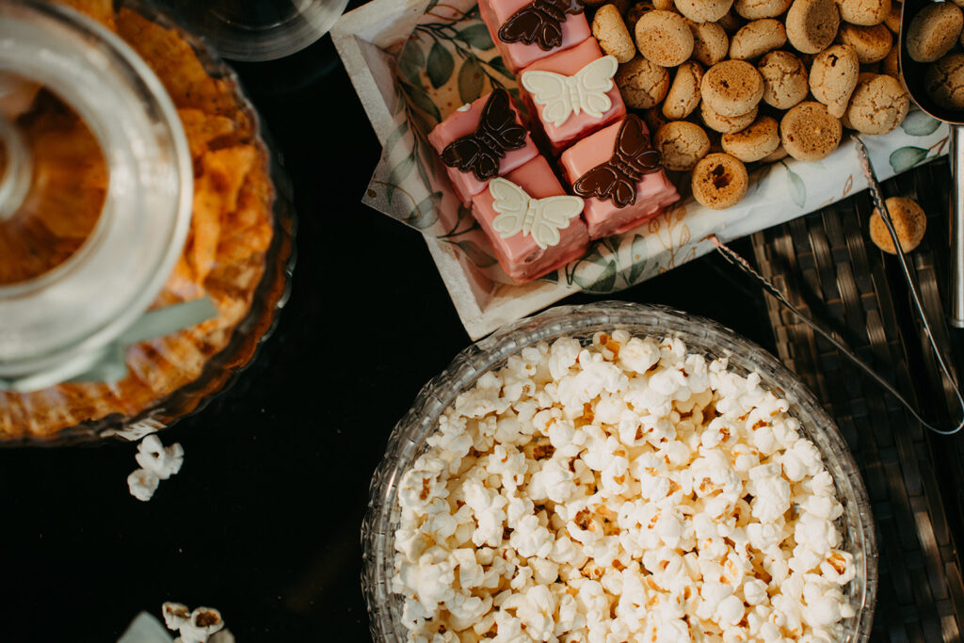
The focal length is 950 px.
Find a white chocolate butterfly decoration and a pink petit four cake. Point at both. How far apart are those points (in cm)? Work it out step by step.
White chocolate butterfly decoration: at (572, 90), depth ≈ 43.6 cm
Pink petit four cake: at (531, 221), depth ≈ 43.3 cm
Offset across the image ≈ 6.3 cm
Depth offset = 43.6 − 43.3 = 0.3 cm
Straight-line distance = √(offset across the image² + depth offset²) = √(6.3² + 0.3²) = 6.3 cm
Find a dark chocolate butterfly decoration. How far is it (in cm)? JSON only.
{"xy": [620, 166], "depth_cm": 43.0}
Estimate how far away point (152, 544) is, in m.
0.478
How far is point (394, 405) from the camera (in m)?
0.479
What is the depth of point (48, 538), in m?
0.476
